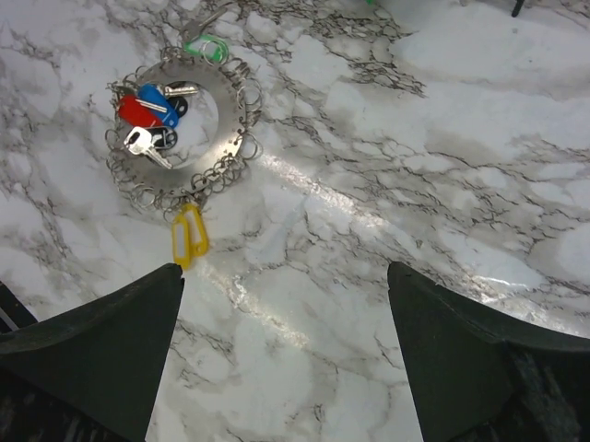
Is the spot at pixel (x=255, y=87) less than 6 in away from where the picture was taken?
no
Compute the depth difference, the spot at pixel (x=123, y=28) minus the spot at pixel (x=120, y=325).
Depth difference is 11.3 in.
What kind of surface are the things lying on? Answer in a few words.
A white and gray marble-patterned surface
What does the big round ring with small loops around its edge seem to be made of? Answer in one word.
Metal
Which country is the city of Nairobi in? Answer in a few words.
Kenya
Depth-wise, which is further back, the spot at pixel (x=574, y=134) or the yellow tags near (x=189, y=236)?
That's the yellow tags near (x=189, y=236).
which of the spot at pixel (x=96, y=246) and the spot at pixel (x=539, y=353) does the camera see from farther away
The spot at pixel (x=96, y=246) is further.
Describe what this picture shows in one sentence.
A gripper's two dark fingers are over a marble-patterned surface, where a metal ring edged with many small loops has keys inside it and colored tags around it.
